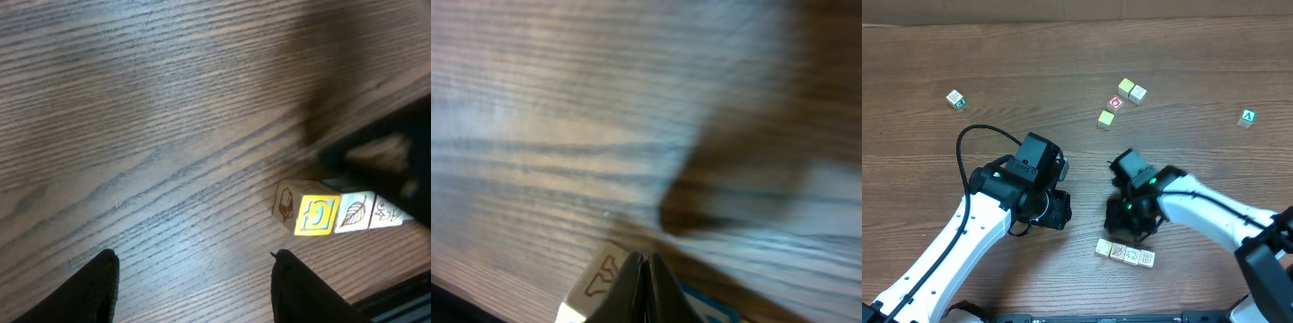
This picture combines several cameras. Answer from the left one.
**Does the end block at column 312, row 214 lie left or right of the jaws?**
right

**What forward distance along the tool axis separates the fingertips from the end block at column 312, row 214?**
88 mm

